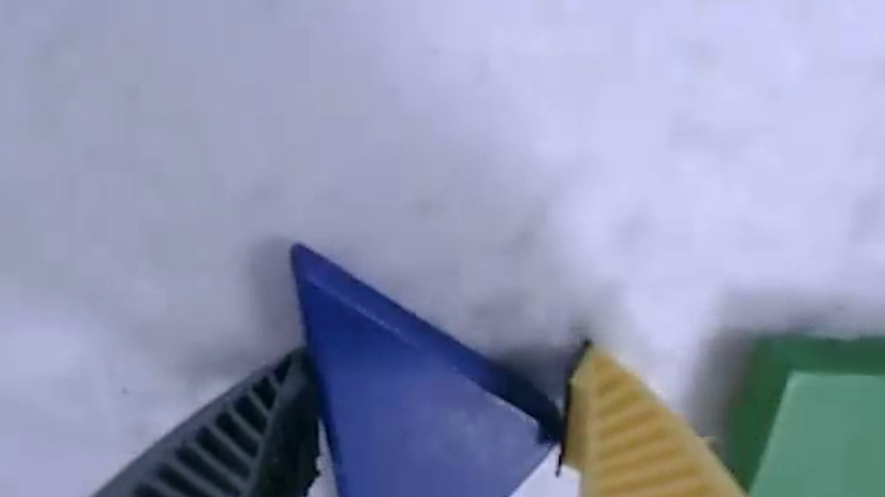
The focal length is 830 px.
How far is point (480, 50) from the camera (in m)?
0.100
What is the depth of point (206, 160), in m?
0.105
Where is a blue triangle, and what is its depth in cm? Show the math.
Position in the image: (435, 431)
Edge pixels: (329, 442), (545, 399)
Apparent size = √((545 − 329)² + (442 − 399)²) = 220 px
True size ≈ 3.1 cm
Distance from the camera = focal length × true size / apparent size = 830 × 3.1 / 220 = 11.7 cm
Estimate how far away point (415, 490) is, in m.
0.120
